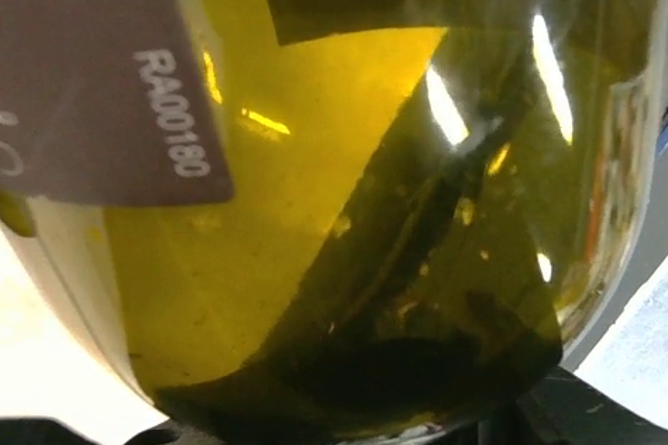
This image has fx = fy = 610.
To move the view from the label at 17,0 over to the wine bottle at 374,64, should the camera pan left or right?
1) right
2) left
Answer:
1)
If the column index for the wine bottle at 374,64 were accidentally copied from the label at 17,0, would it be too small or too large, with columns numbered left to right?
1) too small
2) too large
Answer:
1)
